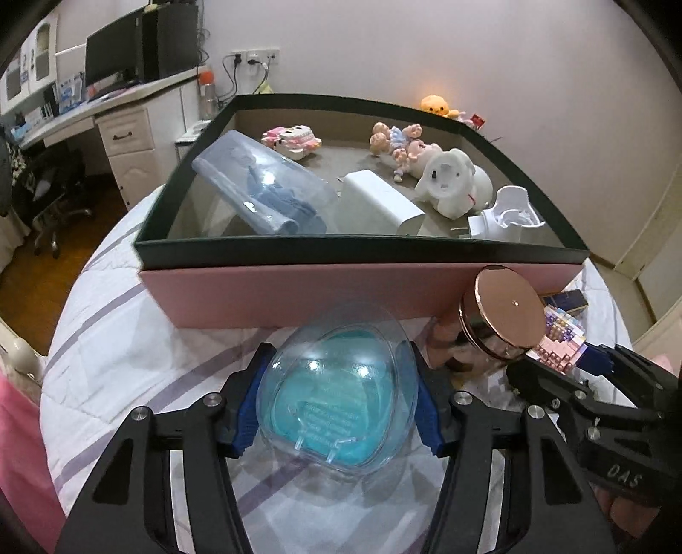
Q1. Tell me how far into the scene the teal insert at pixel x=336, y=396 sits, measured from the camera. Use millimetres. Spell it out.
A1. eighty-nine millimetres

Q2. Tell me how far into the scene the white block at pixel x=383, y=200 sits, measured from the camera. Use millimetres. Spell it out.
A2. one hundred thirty-six millimetres

Q3. Tell me how far into the scene the surface at x=165, y=111 sits, measured from the camera. Use millimetres. Spell it out.
A3. seven hundred fifteen millimetres

